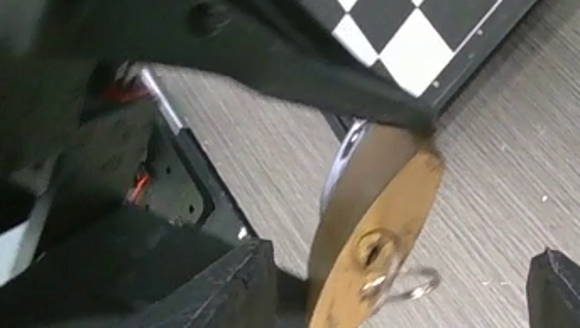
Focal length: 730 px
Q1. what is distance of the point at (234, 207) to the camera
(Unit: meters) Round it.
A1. 0.52

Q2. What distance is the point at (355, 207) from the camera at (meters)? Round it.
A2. 0.20

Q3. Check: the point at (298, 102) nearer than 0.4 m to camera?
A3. yes

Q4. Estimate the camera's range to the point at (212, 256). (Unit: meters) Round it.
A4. 0.24

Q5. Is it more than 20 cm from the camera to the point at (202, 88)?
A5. yes

